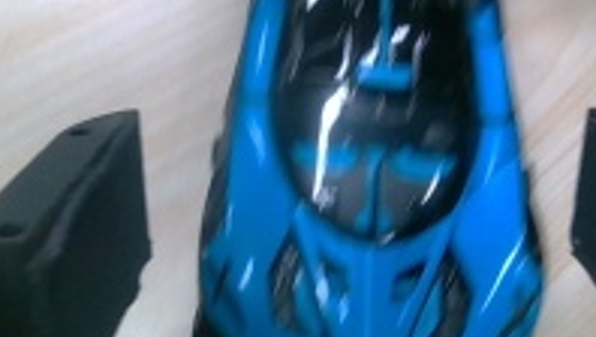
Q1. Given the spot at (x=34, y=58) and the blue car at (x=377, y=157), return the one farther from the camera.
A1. spot at (x=34, y=58)

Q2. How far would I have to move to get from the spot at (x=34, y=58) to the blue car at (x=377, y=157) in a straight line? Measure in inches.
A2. 3.9

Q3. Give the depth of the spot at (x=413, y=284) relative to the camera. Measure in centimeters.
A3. 12.3

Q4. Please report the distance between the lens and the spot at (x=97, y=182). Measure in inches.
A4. 3.0

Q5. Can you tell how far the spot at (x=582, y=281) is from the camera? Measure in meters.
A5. 0.151

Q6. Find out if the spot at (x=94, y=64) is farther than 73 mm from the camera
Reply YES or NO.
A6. YES

